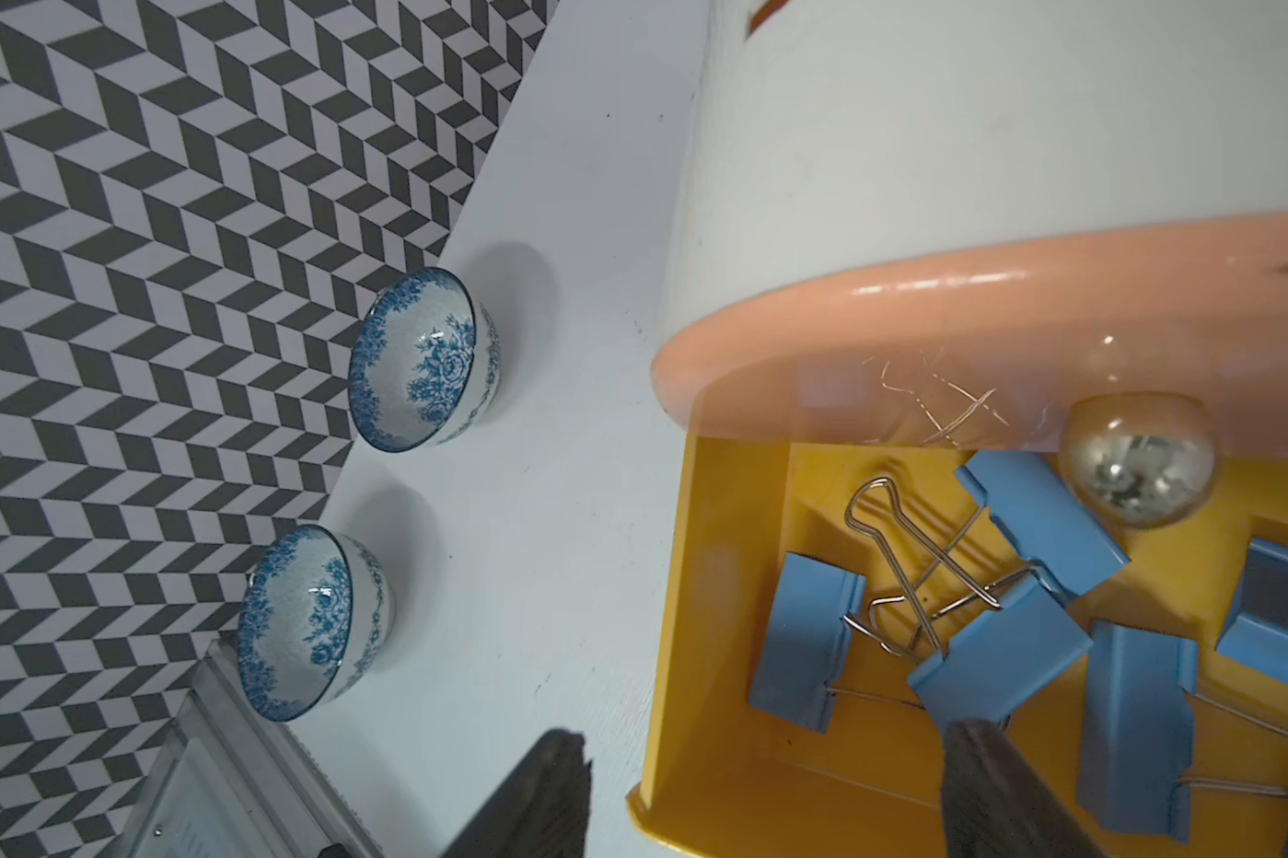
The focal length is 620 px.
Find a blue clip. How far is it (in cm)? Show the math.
Location: (818, 593)
Edge pixels: (766, 632), (847, 653)
Size in the image = sqrt((847 - 766)^2 + (653 - 632)^2) = 84 px
Actual size ≈ 2.9 cm
Distance from the camera = focal length * actual size / size in the image = 620 * 2.9 / 84 = 21.4 cm
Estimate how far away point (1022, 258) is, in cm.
6.7
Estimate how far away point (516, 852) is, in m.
0.067
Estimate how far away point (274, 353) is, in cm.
48.6
